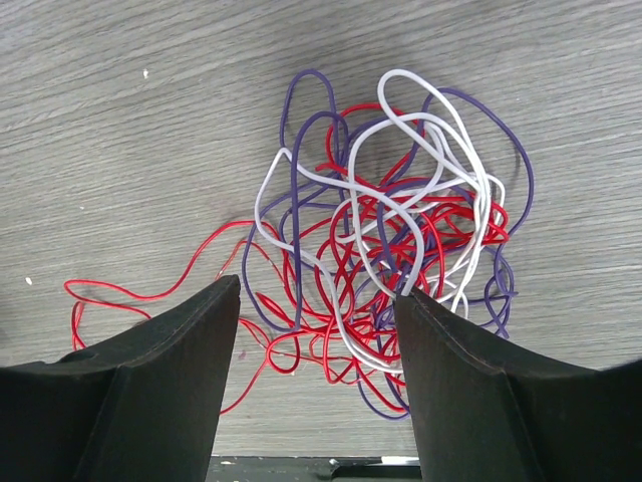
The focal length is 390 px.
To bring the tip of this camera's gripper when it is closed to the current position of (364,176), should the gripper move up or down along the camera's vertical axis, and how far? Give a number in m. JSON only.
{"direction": "up", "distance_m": 0.049}

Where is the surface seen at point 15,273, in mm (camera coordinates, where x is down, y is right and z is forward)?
(22, -203, 257)

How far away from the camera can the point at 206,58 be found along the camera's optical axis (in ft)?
0.568

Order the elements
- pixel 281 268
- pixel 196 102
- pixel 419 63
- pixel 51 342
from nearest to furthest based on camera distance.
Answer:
pixel 419 63 < pixel 196 102 < pixel 281 268 < pixel 51 342

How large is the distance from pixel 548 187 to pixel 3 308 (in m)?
0.352

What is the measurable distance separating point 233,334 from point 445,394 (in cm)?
8.0

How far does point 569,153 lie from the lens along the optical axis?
0.170m

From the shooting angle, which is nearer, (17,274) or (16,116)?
(16,116)

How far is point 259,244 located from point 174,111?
79 mm

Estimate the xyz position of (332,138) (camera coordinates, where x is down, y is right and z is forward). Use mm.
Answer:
(-47, 5, 181)

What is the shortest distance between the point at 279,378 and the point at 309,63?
0.199 m

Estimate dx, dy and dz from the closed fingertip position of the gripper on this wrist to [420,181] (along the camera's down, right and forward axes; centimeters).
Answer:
(-4.5, 4.8, 3.0)

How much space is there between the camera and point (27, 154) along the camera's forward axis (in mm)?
211

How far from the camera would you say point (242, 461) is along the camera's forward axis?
1.073ft

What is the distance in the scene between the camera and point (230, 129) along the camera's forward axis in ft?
0.614

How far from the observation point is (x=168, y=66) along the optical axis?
0.581 feet

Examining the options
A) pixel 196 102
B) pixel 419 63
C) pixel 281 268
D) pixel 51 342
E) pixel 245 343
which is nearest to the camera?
pixel 419 63

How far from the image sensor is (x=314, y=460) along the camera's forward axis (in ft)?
1.020

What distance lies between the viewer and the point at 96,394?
56 millimetres

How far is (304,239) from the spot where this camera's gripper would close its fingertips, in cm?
6.5

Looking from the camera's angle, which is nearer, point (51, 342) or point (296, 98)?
point (296, 98)

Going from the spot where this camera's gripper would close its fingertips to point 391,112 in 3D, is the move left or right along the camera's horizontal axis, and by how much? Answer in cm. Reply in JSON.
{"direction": "right", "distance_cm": 2.9}

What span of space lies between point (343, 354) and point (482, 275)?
9.9cm

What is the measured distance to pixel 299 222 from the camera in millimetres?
207

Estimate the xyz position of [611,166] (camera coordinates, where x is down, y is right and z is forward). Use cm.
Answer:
(-3.3, 12.6, 17.0)

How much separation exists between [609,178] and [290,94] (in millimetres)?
146

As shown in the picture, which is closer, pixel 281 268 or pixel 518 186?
pixel 518 186
